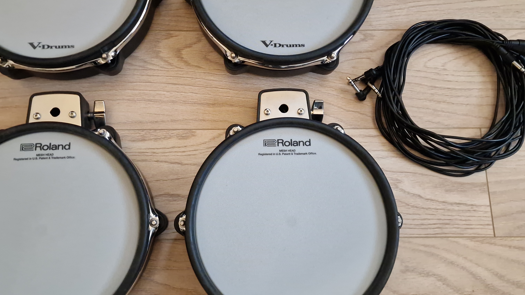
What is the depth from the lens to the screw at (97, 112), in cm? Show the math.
Edge pixels: (96, 100), (98, 128)
Physical span across the line of sight: about 3.9 cm
Span in the image = sqrt((98 - 96)^2 + (128 - 100)^2) = 28 px
Focal length: about 460 px
Distance = focal length * physical span / span in the image = 460 * 3.9 / 28 = 64.1 cm
